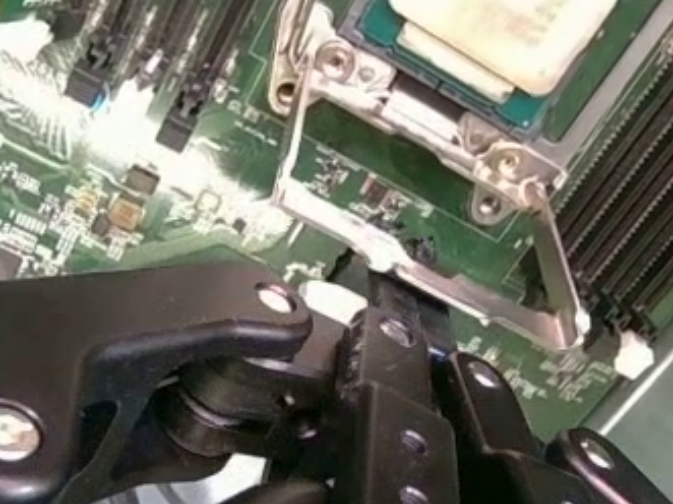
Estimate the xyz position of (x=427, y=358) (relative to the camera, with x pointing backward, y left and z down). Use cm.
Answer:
(-13.2, -1.5, 1.8)

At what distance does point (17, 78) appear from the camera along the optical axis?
184 mm

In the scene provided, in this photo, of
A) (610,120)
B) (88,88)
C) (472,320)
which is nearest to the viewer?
(88,88)

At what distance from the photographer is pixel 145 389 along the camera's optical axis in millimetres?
96

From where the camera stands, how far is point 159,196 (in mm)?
197

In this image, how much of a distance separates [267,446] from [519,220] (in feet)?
0.369

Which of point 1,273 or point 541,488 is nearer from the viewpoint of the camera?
point 541,488

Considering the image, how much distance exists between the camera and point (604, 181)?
0.644 feet

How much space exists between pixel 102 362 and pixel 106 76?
9.8 centimetres

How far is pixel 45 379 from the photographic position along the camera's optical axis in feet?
0.251

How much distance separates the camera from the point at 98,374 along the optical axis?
8.5 cm

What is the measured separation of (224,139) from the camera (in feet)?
0.629

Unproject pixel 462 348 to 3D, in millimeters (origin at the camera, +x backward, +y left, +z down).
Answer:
(-217, -34, 26)

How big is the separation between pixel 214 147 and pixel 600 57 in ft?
0.297

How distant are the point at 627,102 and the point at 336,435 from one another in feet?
0.425

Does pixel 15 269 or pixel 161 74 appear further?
pixel 15 269

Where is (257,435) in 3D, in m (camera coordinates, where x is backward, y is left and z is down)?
(-0.111, 0.011, 0.026)

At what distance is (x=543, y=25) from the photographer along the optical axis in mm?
175

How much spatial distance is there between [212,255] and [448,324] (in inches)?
3.00

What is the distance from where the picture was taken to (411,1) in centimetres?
17.2

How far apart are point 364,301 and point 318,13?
2.72 inches

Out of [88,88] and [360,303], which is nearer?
[360,303]

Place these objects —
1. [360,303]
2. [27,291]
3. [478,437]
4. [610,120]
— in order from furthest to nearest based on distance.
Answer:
[610,120]
[360,303]
[478,437]
[27,291]
